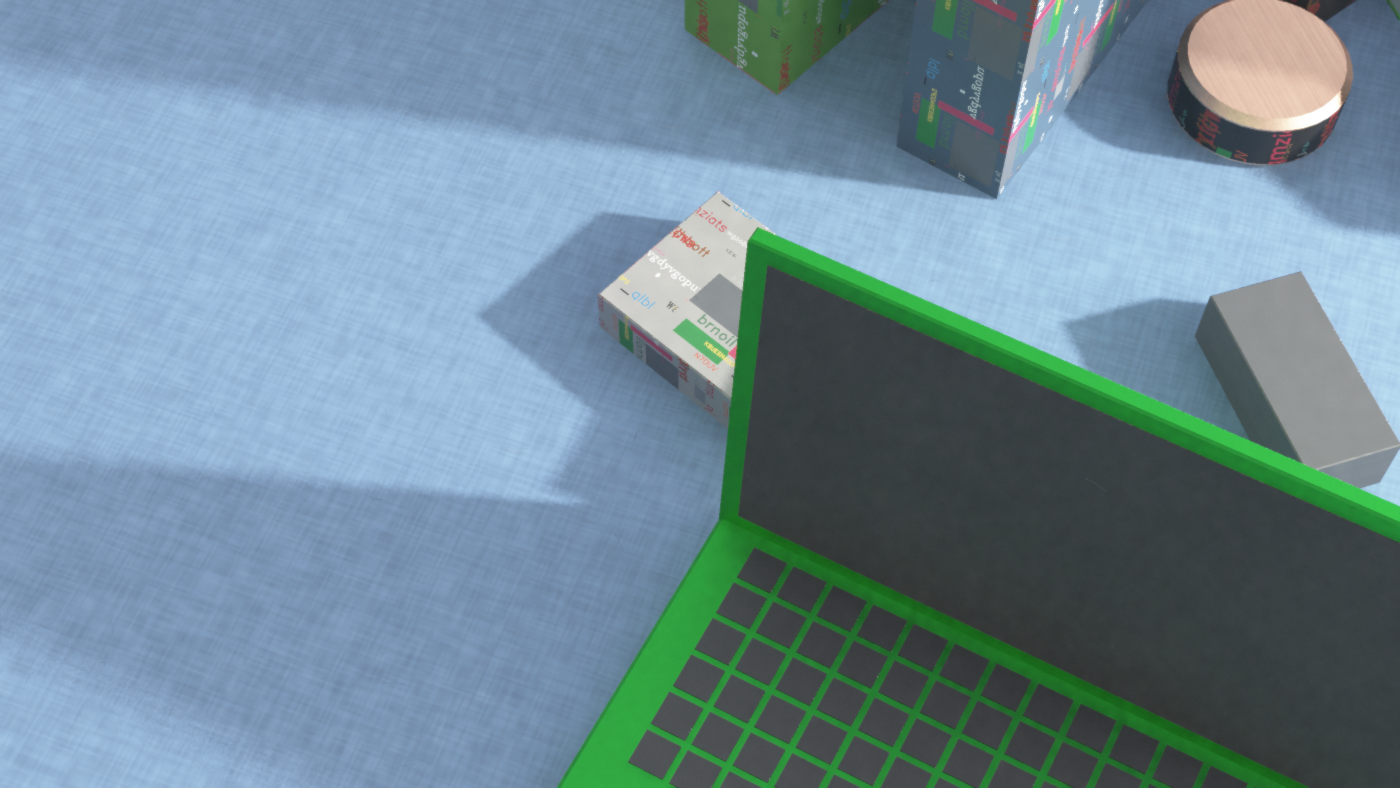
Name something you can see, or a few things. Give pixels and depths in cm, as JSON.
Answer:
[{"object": "block", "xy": [1295, 380], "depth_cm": 90.3}]

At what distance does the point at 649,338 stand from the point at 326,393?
0.151m

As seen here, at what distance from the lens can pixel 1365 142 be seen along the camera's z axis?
101.7 centimetres

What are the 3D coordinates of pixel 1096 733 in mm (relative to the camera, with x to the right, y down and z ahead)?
(162, 139, 839)

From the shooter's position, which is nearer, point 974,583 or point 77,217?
point 974,583

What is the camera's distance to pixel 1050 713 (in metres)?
0.844

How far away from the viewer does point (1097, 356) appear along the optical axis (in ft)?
3.119

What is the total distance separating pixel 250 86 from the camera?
1.033 metres

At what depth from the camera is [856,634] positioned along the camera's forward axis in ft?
2.831

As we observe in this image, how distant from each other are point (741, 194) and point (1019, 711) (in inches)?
11.69

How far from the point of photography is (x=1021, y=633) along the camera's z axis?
84.1 centimetres

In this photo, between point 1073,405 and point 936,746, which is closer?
point 1073,405

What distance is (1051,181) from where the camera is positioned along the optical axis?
1.004 meters

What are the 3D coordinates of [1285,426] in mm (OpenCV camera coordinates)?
(255, 14, 891)

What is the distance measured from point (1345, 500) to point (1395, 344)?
0.293 metres

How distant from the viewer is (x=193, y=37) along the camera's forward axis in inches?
41.34

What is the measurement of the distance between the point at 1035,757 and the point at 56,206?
533 millimetres

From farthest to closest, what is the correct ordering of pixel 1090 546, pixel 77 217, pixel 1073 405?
pixel 77 217 → pixel 1090 546 → pixel 1073 405
